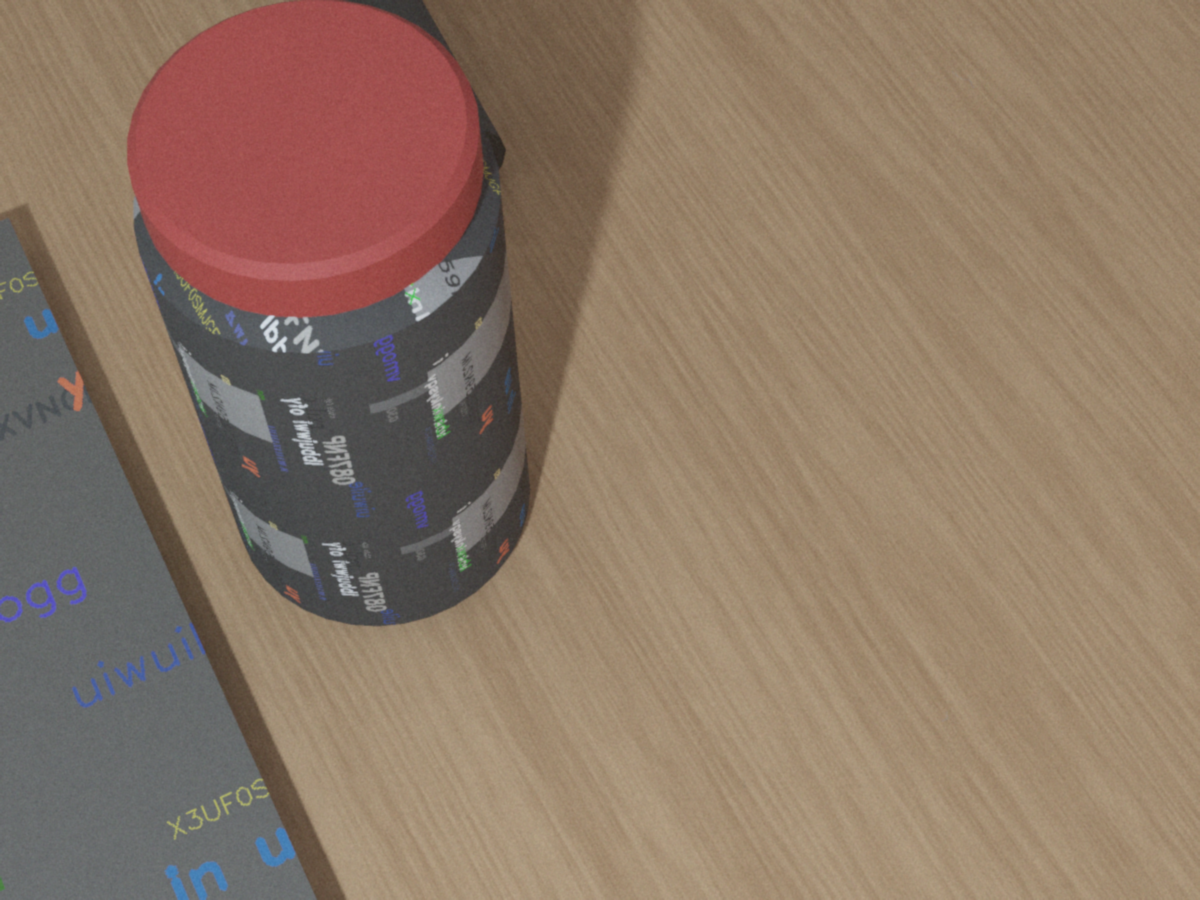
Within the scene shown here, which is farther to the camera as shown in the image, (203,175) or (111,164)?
(111,164)

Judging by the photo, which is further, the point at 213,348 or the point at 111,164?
the point at 111,164

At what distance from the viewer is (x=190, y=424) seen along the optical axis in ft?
1.629

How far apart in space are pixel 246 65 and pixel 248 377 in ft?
0.178

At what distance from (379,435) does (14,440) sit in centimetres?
12.3

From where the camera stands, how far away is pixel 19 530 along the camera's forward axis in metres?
0.468

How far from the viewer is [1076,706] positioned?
0.458 m

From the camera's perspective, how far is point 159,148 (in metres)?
0.365

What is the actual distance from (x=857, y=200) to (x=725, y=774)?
0.152 m

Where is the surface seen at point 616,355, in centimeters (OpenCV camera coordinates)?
(0.4, -2.2, 50.4)

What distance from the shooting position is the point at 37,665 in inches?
17.79

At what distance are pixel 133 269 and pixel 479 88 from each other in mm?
98

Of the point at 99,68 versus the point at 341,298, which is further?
the point at 99,68

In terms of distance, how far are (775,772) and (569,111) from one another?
0.595 feet

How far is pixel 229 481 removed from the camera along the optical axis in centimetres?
43.2

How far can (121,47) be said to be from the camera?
553 mm

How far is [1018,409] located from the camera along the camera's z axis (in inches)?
19.46

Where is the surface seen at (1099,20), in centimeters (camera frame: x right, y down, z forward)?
(12.8, -11.0, 55.1)

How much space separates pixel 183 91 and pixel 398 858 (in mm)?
166

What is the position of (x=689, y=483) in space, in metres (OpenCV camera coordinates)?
(0.020, 0.008, 0.486)

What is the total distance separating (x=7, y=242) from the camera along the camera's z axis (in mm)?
506
